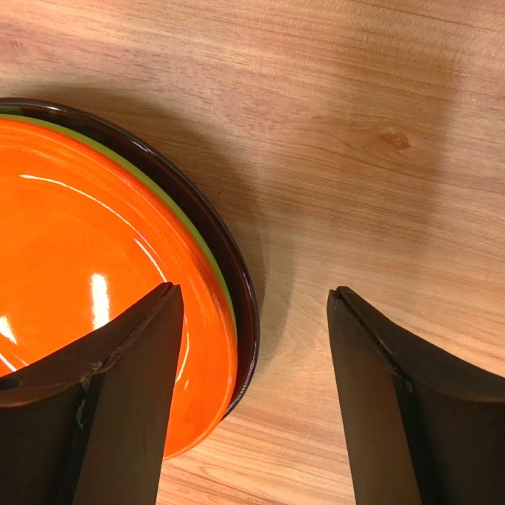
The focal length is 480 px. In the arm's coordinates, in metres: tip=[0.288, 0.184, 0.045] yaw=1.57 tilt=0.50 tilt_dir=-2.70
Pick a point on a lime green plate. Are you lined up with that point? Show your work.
Lime green plate: at (139, 175)
Spot straight below the gripper: (271, 249)
Gap right in the picture: about -0.034 m
Gap up in the picture: about 0.036 m
Picture right, in the arm's axes = (cos(yaw), sin(yaw)) = (cos(1.57), sin(1.57)) = (0.001, 1.000)
Picture up, in the arm's axes = (-sin(yaw), cos(yaw)) = (-1.000, 0.001)
Move = gap right * picture right + gap up * picture up = -0.034 * (0.001, 1.000) + 0.036 * (-1.000, 0.001) = (-0.036, -0.034) m
New position = tip + move = (0.288, 0.184) + (-0.036, -0.034) = (0.252, 0.150) m
Length of the move = sqrt((-0.036)^2 + (-0.034)^2) = 0.050 m
Lined up (within 0.02 m)? 0.050 >= 0.02, so no
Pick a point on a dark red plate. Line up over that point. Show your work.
Dark red plate: at (244, 296)
Spot straight below the gripper: (271, 249)
Gap right in the picture: about -0.005 m
Gap up in the picture: about -0.008 m
Picture right, in the arm's axes = (cos(yaw), sin(yaw)) = (cos(1.57), sin(1.57)) = (0.001, 1.000)
Picture up, in the arm's axes = (-sin(yaw), cos(yaw)) = (-1.000, 0.001)
Move = gap right * picture right + gap up * picture up = -0.005 * (0.001, 1.000) + (-0.008) * (-1.000, 0.001) = (0.008, -0.005) m
New position = tip + move = (0.288, 0.184) + (0.008, -0.005) = (0.296, 0.179) m
Length of the move = sqrt(0.008^2 + (-0.005)^2) = 0.009 m
Lined up before moving (within 0.02 m)? 0.009 < 0.02, so yes
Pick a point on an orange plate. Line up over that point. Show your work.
Orange plate: at (31, 241)
Spot straight below the gripper: (271, 249)
Gap right in the picture: about -0.095 m
Gap up in the picture: about -0.001 m
Picture right, in the arm's axes = (cos(yaw), sin(yaw)) = (cos(1.57), sin(1.57)) = (0.001, 1.000)
Picture up, in the arm's axes = (-sin(yaw), cos(yaw)) = (-1.000, 0.001)
Move = gap right * picture right + gap up * picture up = -0.095 * (0.001, 1.000) + (-0.001) * (-1.000, 0.001) = (0.001, -0.095) m
New position = tip + move = (0.288, 0.184) + (0.001, -0.095) = (0.289, 0.089) m
Length of the move = sqrt(0.001^2 + (-0.095)^2) = 0.095 m
Lined up before moving (within 0.02 m)? 0.095 >= 0.02, so no
